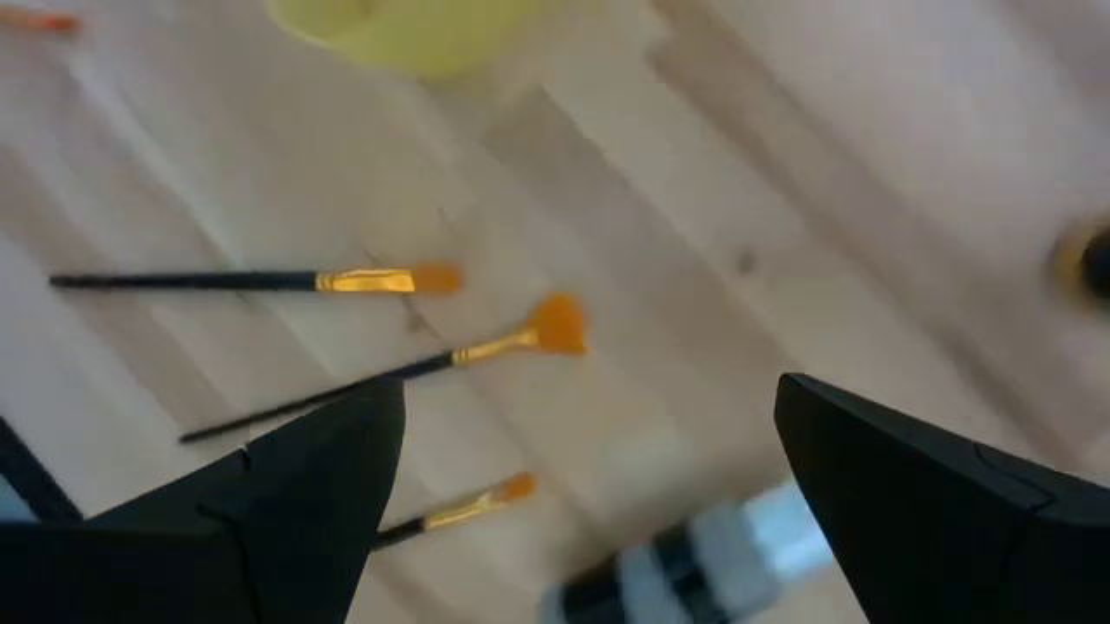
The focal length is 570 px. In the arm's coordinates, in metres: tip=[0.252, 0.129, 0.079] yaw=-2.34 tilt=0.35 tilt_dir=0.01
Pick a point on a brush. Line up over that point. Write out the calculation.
Brush: at (552, 331)
Spot straight below the gripper: (647, 330)
Error right in the picture ≈ -0.033 m
Error up in the picture ≈ -0.002 m
Picture right, in the arm's axes = (cos(yaw), sin(yaw)) = (cos(-2.34), sin(-2.34)) = (-0.696, -0.718)
Picture up, in the arm's axes = (-sin(yaw), cos(yaw)) = (0.718, -0.696)
Move = error right × picture right + error up × picture up = -0.033 × (-0.696, -0.718) + (-0.002) × (0.718, -0.696) = (0.022, 0.025) m
Target = tip + move = (0.252, 0.129) + (0.022, 0.025) = (0.274, 0.154) m
Distance to move = √(0.022² + 0.025²) = 0.033 m
Lined up before the move (within 0.02 m)? 0.033 ≥ 0.02, so no
